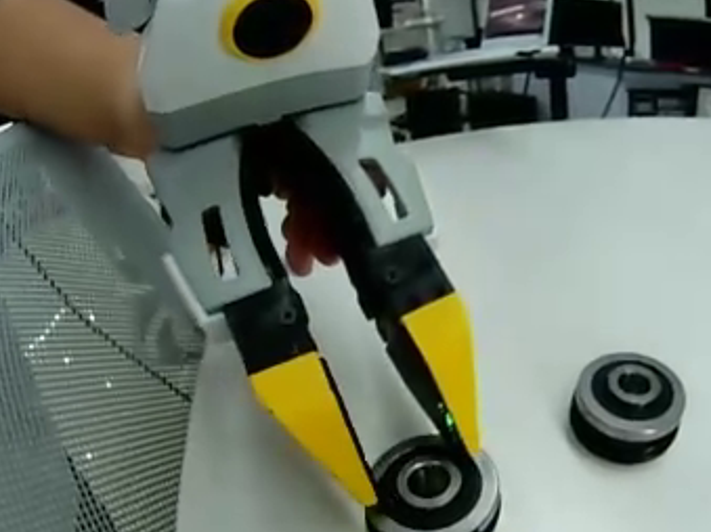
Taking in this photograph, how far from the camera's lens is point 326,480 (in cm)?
15.0

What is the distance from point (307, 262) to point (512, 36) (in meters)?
0.698

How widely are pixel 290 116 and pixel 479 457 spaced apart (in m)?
0.133

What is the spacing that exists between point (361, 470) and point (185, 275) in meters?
0.077

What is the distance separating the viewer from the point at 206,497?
15.3 centimetres

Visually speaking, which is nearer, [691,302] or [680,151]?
[691,302]

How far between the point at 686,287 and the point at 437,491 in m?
0.194

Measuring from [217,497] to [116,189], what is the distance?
8.57 inches

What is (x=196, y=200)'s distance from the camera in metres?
0.139

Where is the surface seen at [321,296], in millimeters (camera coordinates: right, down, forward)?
(-21, 18, 269)

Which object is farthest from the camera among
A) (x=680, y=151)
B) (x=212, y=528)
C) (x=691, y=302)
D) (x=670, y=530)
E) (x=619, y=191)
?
(x=680, y=151)

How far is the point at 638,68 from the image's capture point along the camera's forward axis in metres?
1.521

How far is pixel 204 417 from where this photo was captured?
0.638 ft

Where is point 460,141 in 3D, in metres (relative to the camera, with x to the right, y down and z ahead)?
(0.134, -0.169, 0.564)

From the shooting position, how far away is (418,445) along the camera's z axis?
0.133 metres

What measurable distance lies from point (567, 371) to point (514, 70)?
61.9 centimetres

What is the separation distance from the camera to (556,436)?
14.3 centimetres

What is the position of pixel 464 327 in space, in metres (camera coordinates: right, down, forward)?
(0.033, 0.018, 0.129)

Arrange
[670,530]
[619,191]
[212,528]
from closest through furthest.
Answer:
1. [670,530]
2. [212,528]
3. [619,191]

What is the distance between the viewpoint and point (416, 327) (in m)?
0.127

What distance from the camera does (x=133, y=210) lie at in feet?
0.924

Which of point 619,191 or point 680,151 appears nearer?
point 619,191

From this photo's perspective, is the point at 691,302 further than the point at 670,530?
Yes
